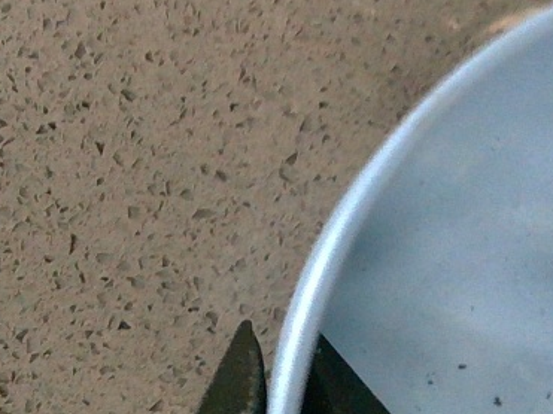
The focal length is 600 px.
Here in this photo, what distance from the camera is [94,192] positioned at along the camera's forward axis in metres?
0.124

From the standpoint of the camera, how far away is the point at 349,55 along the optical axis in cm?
14.5

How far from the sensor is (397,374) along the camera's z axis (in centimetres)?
12.3

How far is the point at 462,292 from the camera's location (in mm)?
127

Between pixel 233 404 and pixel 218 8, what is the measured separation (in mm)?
95

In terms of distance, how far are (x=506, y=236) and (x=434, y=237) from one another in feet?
0.057

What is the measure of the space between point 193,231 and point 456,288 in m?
0.056

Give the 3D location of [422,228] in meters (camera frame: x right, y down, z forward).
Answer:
(0.028, 0.004, 0.118)

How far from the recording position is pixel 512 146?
0.380 feet

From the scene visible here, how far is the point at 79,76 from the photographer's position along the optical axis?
0.419 ft

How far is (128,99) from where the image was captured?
130 mm

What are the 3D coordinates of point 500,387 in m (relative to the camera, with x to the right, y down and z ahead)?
(0.047, 0.038, 0.130)

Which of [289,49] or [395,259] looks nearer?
[395,259]

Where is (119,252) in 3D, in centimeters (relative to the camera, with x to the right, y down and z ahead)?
(-3.3, 1.0, 12.3)

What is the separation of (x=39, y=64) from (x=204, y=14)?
3.9 centimetres

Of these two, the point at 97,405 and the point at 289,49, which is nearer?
the point at 97,405

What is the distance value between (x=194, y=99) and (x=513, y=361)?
8.9cm

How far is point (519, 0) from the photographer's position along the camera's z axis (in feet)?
0.523

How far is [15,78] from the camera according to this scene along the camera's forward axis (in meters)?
0.124

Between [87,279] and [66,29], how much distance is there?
0.056m

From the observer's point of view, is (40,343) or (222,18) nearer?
(40,343)
